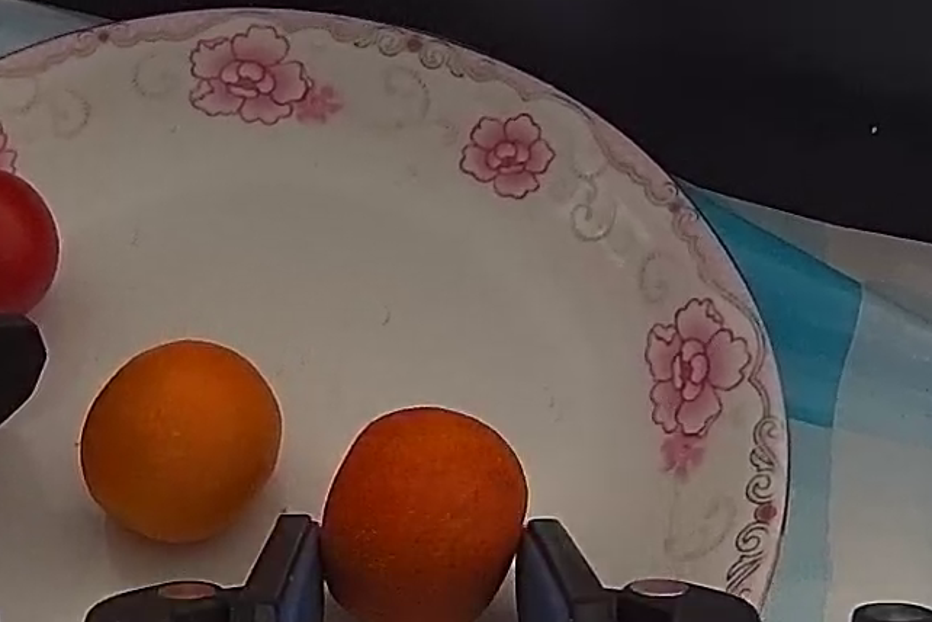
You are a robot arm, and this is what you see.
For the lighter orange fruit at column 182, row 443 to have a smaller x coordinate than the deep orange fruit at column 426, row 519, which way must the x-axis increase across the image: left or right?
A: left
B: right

B: right

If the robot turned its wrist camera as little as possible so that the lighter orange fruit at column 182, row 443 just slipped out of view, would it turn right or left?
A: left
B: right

B: right

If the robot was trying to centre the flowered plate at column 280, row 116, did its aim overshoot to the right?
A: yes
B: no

A: yes

